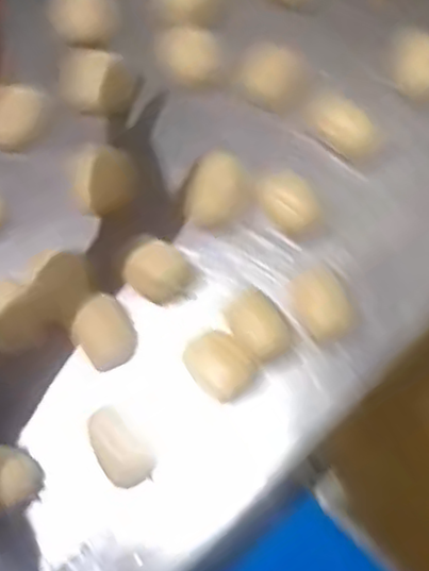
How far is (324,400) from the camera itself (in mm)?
587

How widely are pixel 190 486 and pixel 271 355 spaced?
0.121 meters

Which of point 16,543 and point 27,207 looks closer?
point 16,543

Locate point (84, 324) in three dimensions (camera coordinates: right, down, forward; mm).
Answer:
(-103, 31, 608)

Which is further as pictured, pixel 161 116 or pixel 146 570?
pixel 161 116

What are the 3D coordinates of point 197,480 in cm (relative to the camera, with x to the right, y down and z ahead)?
(-1.2, 15.4, 59.5)

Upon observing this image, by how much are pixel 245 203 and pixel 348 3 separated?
21.9cm

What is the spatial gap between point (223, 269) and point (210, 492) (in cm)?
18.0

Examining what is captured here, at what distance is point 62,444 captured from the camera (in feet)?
1.983

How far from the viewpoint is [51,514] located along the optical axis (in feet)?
1.922

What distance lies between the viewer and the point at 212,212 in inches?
24.64

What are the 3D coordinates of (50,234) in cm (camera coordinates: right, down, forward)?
(-13.9, -4.5, 64.9)

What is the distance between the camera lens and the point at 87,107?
67.9cm

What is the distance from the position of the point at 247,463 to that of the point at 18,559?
18.3 centimetres

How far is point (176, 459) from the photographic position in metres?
0.601

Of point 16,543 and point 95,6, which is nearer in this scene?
point 16,543

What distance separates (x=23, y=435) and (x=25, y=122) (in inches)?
10.91

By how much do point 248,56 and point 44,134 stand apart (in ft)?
0.651

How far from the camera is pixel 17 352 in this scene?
2.031ft

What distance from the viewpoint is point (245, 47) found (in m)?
0.657

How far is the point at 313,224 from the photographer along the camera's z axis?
2.017ft
